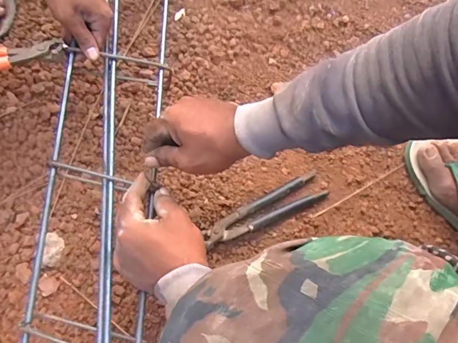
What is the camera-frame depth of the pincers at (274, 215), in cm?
63.5
